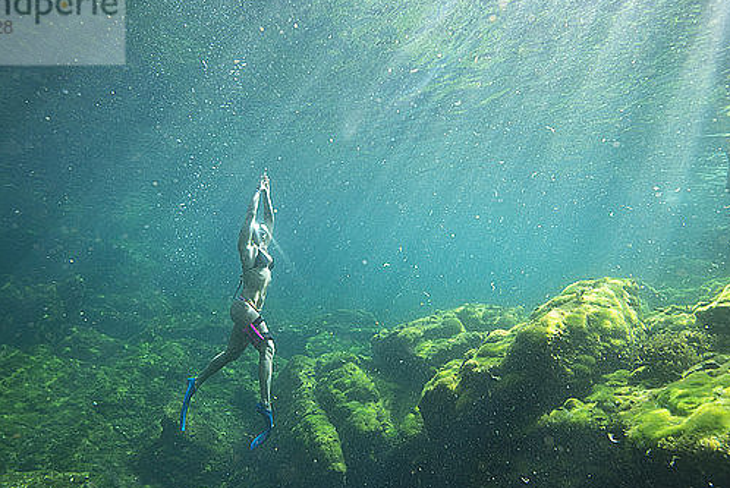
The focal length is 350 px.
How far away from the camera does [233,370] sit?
12.5 metres

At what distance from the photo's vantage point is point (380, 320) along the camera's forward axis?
2518cm

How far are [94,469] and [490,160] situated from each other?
112 ft

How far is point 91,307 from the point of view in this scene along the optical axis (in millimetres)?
18879

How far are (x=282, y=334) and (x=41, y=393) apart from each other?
9.60 meters

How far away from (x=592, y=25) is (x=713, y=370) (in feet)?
48.7

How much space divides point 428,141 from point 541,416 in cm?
2568

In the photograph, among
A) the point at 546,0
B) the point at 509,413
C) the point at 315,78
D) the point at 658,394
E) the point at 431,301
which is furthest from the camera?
the point at 431,301

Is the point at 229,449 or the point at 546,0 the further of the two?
the point at 546,0

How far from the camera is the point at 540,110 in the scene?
22472 millimetres

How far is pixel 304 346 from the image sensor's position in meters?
16.0

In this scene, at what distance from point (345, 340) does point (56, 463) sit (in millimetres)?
11707

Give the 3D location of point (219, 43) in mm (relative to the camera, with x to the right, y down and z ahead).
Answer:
(-6425, -8755, 15002)

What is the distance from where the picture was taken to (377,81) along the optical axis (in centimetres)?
1891

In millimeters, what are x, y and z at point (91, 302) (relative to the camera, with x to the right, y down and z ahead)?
(-16172, 3469, 19448)

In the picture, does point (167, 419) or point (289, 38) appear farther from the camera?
point (289, 38)

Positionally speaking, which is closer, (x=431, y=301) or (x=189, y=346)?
(x=189, y=346)

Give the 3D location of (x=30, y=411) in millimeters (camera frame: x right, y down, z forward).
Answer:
(-8787, 4378, 8470)

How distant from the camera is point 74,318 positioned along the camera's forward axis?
55.2ft

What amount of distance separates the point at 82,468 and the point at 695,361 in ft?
36.7

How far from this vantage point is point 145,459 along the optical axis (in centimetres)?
754

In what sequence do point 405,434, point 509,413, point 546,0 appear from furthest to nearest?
point 546,0, point 405,434, point 509,413

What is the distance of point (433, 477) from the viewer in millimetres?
5926
